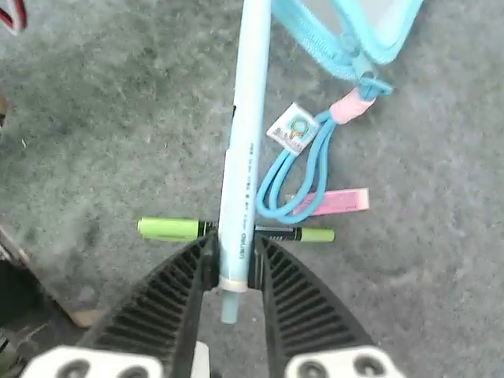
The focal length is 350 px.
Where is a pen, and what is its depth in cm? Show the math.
Position in the image: (248, 117)
Endpoints: (225, 159), (258, 162)
Size in the image = √((258 − 225)² + (162 − 159)²) = 33 px
Real size ≈ 1.2 cm
Distance from the camera = focal length × real size / size in the image = 350 × 1.2 / 33 = 12.7 cm
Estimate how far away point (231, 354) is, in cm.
26.1
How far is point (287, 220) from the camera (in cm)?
26.2
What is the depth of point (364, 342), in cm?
8.2
